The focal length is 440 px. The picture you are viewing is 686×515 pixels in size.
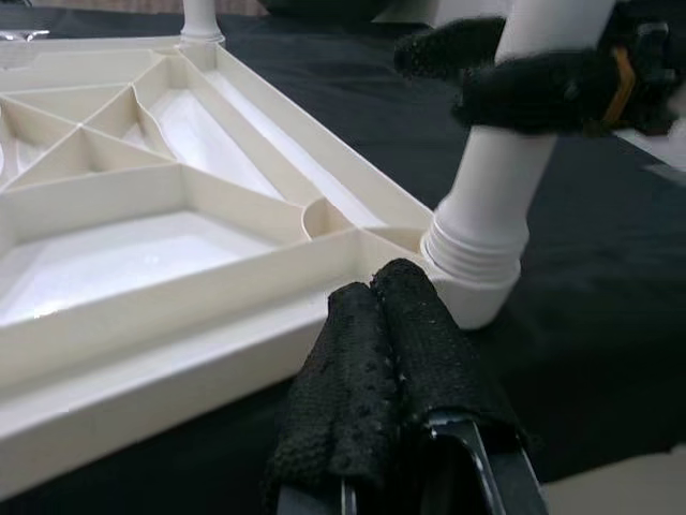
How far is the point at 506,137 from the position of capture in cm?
17.3

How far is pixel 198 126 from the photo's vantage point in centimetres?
39.8

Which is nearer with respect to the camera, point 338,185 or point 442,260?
point 442,260

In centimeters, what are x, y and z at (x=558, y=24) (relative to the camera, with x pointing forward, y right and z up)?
(15.2, 7.4, 8.1)

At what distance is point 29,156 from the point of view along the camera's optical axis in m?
0.315

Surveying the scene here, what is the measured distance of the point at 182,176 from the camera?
266mm

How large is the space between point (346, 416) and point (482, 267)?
16.1 centimetres

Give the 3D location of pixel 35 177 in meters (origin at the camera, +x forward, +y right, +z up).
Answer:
(0.246, -0.175, 0.044)

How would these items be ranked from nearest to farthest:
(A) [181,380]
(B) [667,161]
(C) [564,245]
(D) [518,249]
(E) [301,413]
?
(E) [301,413] → (A) [181,380] → (D) [518,249] → (C) [564,245] → (B) [667,161]

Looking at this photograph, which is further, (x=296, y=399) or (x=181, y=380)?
(x=181, y=380)

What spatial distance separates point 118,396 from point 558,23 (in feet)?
0.631

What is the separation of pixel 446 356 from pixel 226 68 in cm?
52.3

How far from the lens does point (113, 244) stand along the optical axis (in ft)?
0.810

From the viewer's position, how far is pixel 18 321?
0.154 m

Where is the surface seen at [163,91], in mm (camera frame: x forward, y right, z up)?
(442, -185, 166)

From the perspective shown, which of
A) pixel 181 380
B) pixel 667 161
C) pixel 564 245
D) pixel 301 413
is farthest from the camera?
pixel 667 161

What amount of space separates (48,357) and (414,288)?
15.7cm

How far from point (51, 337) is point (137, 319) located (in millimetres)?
30

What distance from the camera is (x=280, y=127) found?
1.362 ft

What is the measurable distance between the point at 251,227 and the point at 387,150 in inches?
7.63

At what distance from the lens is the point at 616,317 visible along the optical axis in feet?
0.847

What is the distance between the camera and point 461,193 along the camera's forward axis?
20.1cm

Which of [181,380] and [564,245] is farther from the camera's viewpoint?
[564,245]
